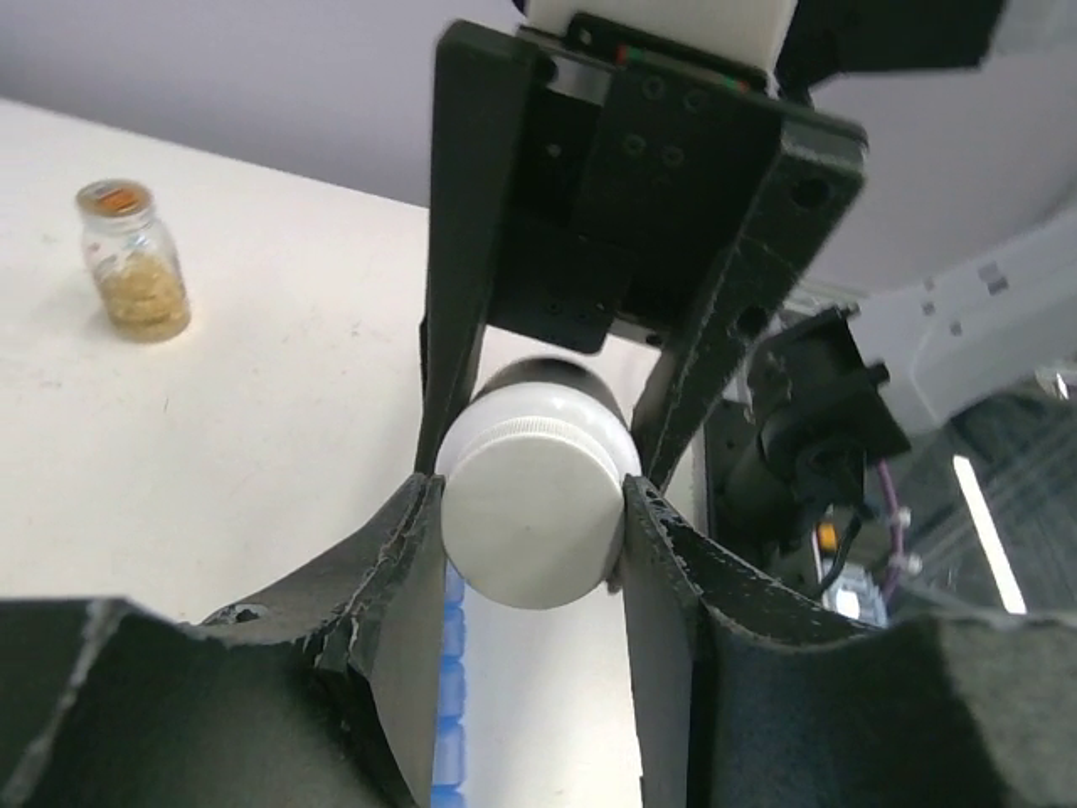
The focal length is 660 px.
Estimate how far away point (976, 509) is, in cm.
49.9
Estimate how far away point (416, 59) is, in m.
0.56
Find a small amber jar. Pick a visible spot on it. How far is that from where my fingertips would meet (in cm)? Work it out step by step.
Where the fingertips would meet: at (539, 490), depth ≈ 14.9 cm
Small amber jar: at (128, 248), depth ≈ 39.3 cm
Forward = object depth - fingertip depth = 39.3 - 14.9 = 24.4 cm
Right of the fingertips ≈ -24.7 cm
Down from the fingertips ≈ -11.6 cm
Distance = √(forward² + right² + down²) = √(24.4² + (-24.7)² + (-11.6)²) = 36.6 cm
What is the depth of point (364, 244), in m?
0.55
